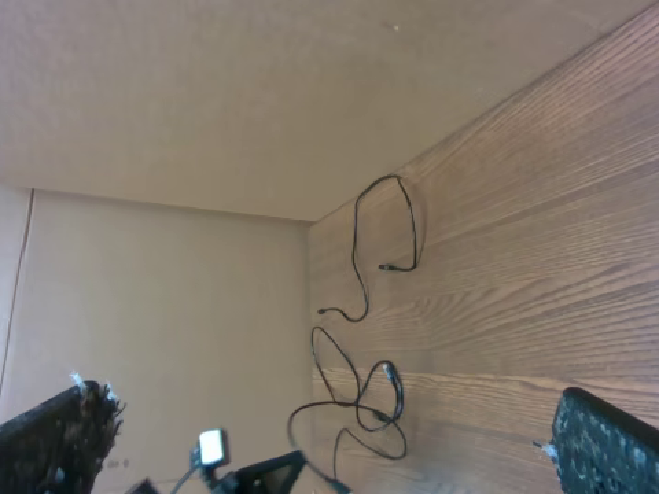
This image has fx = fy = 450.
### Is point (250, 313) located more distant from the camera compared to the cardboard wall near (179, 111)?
Yep

